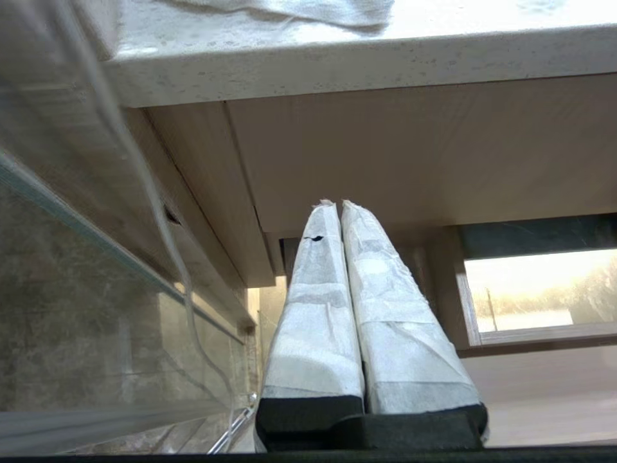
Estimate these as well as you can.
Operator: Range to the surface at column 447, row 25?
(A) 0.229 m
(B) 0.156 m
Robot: A
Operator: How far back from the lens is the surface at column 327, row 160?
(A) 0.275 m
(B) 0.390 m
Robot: B
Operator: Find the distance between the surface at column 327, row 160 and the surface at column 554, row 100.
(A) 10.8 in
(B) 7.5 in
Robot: B
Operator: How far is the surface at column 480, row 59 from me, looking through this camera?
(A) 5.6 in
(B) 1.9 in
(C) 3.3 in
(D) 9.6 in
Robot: D
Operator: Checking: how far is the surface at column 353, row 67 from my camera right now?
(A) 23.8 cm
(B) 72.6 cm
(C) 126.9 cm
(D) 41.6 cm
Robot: A
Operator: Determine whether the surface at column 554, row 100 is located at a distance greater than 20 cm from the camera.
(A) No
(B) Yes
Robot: B
